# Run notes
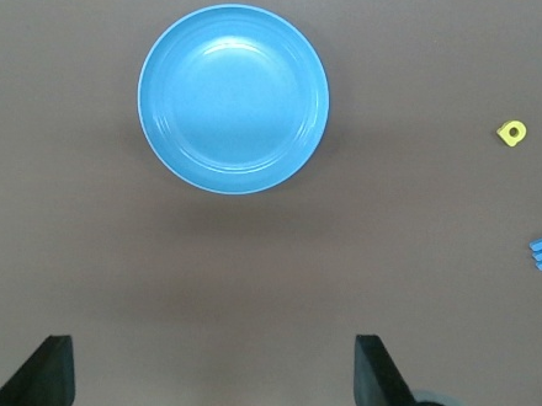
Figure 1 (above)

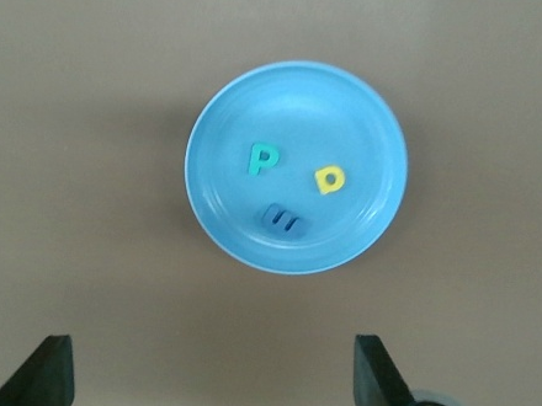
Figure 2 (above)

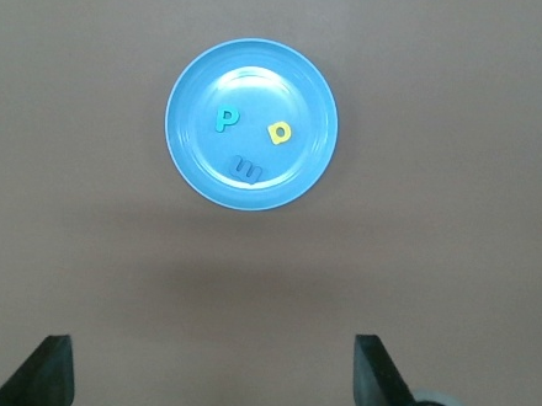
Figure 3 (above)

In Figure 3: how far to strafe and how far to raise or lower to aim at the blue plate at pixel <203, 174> Jog 1.5 in to the left and 0.7 in up.
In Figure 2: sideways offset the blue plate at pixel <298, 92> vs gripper I'd say 2.3 in to the right.
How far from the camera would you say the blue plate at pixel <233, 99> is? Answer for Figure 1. Around 20.0 in.
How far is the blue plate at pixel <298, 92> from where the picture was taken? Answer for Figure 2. 16.7 in from the camera.
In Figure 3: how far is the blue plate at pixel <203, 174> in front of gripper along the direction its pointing Looks like 15.9 in.
